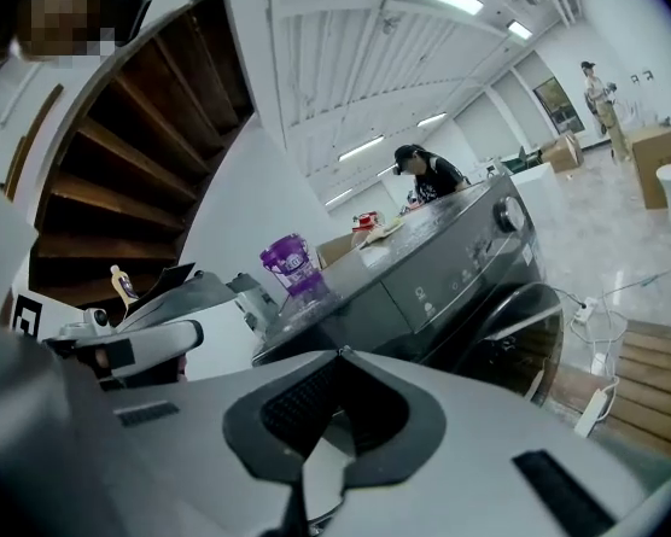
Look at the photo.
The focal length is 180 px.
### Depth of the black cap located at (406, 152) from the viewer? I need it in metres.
1.206m, roughly.

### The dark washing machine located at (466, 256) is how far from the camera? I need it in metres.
Close to 0.236m.

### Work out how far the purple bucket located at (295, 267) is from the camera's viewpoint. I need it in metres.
0.578m or so.

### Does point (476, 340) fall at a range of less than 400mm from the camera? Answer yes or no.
yes

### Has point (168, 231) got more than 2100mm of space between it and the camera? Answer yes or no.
no

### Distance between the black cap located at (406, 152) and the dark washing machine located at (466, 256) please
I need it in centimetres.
~135.1cm

